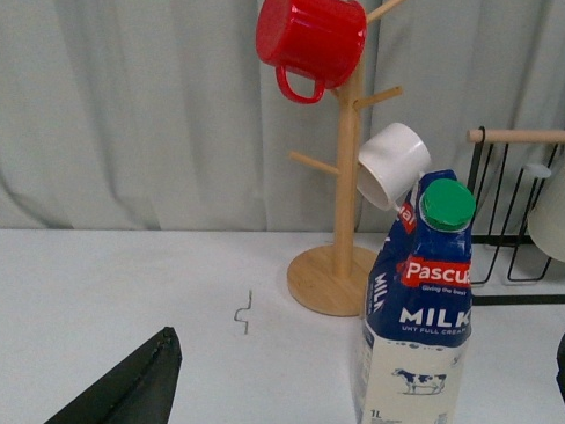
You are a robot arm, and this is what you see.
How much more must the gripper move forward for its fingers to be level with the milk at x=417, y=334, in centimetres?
14.7 cm forward.

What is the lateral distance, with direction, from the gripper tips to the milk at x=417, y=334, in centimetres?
It comes to 5.4 cm right.

